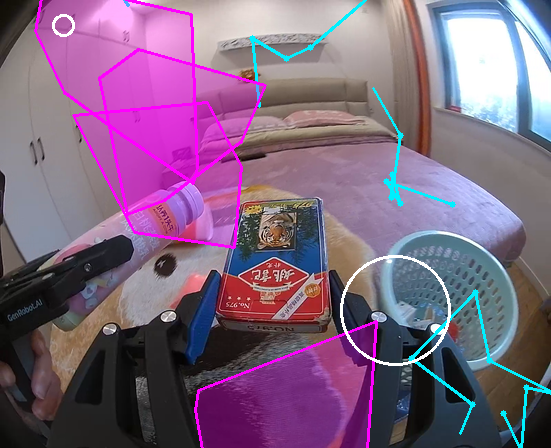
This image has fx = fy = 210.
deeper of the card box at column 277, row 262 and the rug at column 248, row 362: The rug.
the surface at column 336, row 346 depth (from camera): 18.0 centimetres.
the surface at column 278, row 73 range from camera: 188.3 centimetres.
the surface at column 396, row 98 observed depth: 196.0 centimetres.
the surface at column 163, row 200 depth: 15.6 centimetres.
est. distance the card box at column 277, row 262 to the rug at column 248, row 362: 13.4 centimetres.
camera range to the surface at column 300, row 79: 184.8 centimetres.
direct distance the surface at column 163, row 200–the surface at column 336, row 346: 20.9 centimetres.
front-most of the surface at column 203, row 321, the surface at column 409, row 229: The surface at column 203, row 321.
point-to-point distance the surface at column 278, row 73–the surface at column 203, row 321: 245.3 centimetres.
